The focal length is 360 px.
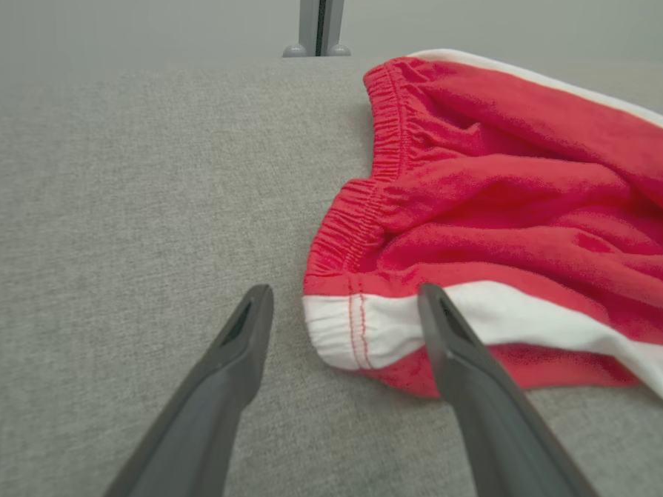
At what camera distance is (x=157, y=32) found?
0.524 metres

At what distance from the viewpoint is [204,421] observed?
0.221ft

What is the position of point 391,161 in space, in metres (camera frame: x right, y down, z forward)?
(0.031, -0.044, 0.185)

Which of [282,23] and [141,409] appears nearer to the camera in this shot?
[141,409]

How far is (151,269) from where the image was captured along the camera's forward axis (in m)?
0.143

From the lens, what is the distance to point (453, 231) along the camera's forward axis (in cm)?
13.8

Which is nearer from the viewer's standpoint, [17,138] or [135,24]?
[17,138]

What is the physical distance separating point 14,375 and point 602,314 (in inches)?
7.87

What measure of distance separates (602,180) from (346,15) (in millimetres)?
548

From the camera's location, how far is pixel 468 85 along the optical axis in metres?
0.195

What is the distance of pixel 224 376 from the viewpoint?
75mm

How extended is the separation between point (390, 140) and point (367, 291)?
0.102 metres

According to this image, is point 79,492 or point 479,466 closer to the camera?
point 479,466

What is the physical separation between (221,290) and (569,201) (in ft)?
0.504

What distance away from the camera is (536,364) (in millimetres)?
124

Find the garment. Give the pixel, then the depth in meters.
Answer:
(355, 327), 0.113 meters

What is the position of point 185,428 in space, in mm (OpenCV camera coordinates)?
(-26, 32, 65)

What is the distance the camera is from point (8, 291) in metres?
0.132
